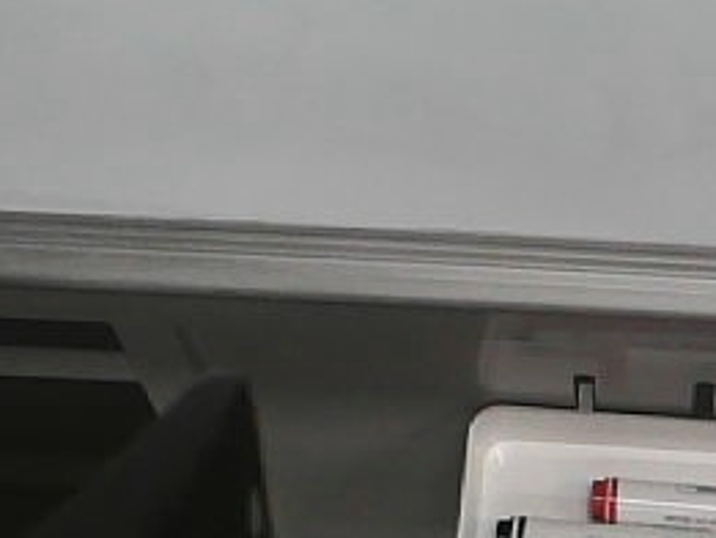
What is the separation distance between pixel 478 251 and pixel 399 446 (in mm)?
168

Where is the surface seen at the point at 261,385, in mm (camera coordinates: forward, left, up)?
(467, 31, -38)

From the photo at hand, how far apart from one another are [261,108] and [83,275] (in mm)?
65

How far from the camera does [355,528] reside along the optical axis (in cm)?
54.8

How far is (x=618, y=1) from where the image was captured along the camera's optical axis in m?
0.302

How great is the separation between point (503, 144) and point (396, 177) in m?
0.028

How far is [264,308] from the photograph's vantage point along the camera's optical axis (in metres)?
0.359

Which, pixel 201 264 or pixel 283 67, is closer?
pixel 283 67

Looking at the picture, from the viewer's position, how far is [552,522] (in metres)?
0.447

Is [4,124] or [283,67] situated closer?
[283,67]

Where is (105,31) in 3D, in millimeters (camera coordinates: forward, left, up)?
(337, 61, 58)

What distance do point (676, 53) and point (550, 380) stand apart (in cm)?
16.2

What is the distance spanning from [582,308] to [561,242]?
17mm

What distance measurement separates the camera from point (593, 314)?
1.086 feet

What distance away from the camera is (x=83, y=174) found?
354mm

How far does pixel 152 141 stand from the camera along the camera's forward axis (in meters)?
0.346

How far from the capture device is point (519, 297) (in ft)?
1.097

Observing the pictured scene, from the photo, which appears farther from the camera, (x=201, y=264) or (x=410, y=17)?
(x=201, y=264)

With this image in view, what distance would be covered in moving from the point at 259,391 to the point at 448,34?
18.8 centimetres

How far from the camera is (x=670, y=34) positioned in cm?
30.3

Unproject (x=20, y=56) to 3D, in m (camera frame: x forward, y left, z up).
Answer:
(0.345, 0.083, 0.053)
